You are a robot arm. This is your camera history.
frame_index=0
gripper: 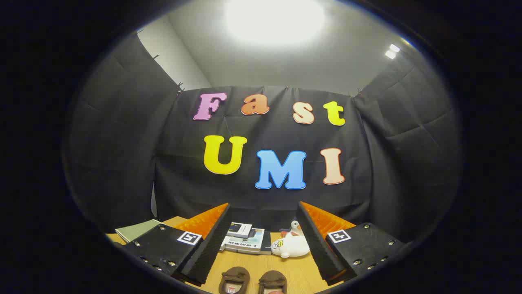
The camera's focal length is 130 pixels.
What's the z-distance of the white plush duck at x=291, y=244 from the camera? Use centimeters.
44.1cm.
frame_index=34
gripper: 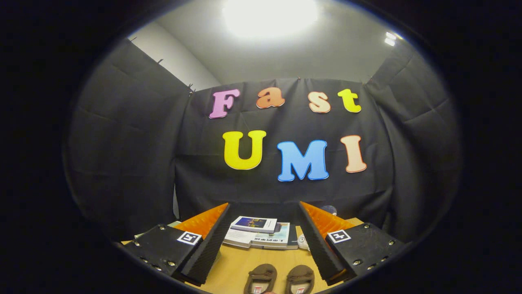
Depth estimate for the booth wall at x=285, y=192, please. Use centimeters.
85.7cm.
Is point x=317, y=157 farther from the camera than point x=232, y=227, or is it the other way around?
Point x=317, y=157.
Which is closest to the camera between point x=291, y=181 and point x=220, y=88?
Point x=291, y=181.
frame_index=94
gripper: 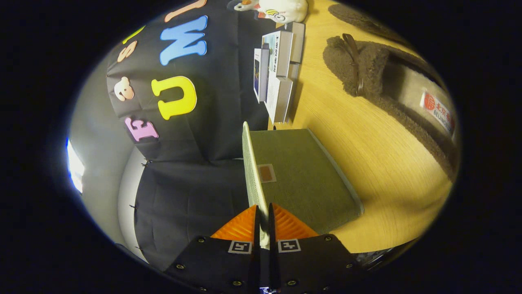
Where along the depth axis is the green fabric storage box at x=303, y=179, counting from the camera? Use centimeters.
20.2cm.
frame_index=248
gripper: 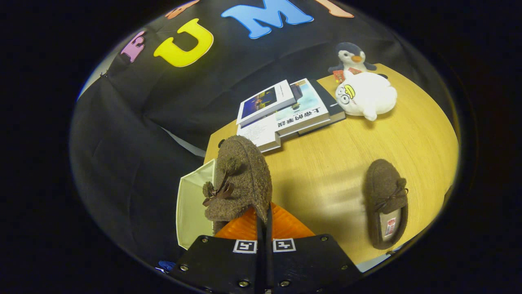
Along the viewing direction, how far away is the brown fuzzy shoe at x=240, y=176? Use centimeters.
13.7cm.
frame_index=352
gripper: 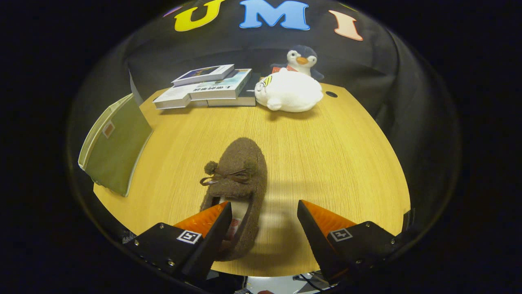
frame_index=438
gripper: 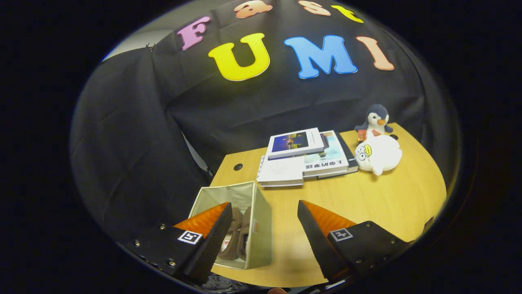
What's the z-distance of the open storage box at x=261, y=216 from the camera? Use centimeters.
31.1cm.
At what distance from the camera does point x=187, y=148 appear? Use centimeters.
91.8cm.
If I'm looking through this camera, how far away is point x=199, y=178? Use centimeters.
98.0cm.
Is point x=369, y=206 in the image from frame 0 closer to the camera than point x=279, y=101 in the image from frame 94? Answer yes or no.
No.
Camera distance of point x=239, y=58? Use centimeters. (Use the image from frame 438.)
54.0cm.
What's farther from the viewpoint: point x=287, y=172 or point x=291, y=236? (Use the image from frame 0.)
Point x=287, y=172.
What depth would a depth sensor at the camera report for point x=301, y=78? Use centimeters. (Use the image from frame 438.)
57.6cm.
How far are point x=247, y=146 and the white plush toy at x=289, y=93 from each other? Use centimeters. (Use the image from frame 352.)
20.4cm.
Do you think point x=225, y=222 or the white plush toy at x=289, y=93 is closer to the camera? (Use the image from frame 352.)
Point x=225, y=222.
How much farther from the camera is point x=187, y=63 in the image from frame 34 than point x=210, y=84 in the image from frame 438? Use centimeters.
61.9cm.
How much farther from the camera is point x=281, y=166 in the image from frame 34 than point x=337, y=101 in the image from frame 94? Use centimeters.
68.9cm.
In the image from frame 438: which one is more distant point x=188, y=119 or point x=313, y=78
Point x=188, y=119.
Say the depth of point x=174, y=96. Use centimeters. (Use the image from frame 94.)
62.3cm.
